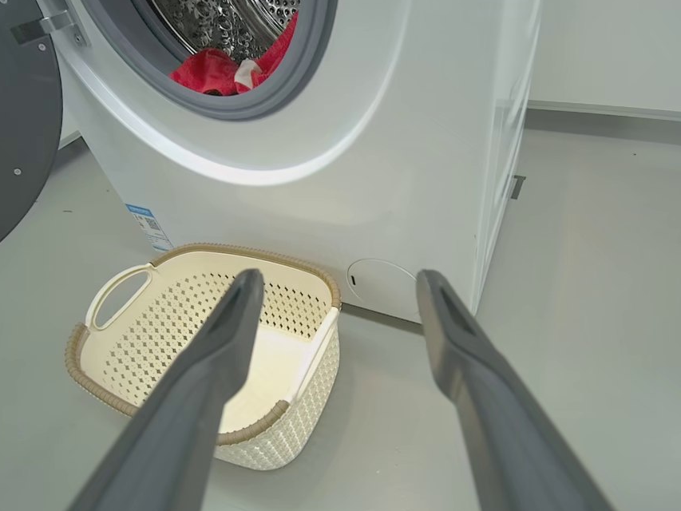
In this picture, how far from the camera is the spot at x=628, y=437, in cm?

42 cm

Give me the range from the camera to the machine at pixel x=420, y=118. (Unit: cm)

35 cm

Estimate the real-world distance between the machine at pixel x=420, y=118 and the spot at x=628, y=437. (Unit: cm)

41 cm

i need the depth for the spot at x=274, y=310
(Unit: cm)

57 cm

